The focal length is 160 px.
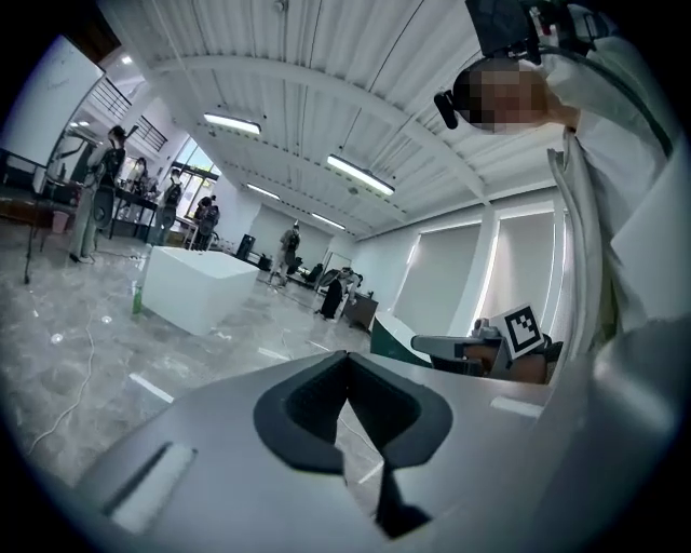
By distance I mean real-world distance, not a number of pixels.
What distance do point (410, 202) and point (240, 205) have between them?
4.975 meters

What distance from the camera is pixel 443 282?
2514mm

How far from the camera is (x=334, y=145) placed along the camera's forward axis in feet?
7.585

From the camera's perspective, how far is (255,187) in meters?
4.367

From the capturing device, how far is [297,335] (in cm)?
210.6

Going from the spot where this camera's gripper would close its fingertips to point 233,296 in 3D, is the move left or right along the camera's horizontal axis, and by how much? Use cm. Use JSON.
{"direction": "left", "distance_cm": 128.8}

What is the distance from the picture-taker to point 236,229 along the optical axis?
4.634 meters

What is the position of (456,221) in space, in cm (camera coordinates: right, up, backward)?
(199.0, 90.7, -248.5)

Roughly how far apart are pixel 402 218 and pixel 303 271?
131.30 inches

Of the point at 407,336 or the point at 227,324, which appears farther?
the point at 407,336

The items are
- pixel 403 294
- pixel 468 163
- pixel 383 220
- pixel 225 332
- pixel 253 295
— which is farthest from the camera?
pixel 383 220

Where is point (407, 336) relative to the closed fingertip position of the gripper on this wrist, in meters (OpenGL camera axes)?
(0.844, -0.796, -1.905)

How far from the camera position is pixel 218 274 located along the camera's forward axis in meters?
1.227

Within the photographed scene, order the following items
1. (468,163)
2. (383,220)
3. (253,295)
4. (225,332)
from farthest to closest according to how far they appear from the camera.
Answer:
(383,220)
(253,295)
(468,163)
(225,332)

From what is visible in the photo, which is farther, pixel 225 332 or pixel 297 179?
pixel 297 179

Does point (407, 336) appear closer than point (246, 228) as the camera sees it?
Yes

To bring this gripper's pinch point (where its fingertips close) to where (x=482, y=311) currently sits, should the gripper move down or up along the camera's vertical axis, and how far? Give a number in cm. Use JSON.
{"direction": "down", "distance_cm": 44.2}

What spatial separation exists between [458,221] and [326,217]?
3685mm

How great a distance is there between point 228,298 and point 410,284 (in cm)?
313.7

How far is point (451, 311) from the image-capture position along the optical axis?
2175 millimetres

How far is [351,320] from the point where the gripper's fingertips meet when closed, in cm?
379.4

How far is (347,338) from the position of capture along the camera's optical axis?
2.797 metres

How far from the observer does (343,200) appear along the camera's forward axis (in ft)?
13.883

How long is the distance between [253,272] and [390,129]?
2.690 meters

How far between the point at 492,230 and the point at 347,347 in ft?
8.915

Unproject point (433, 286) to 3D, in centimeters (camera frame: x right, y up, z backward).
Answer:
(159.6, -24.5, -268.1)

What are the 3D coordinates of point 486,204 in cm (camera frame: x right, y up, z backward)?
(209.9, 100.9, -184.0)
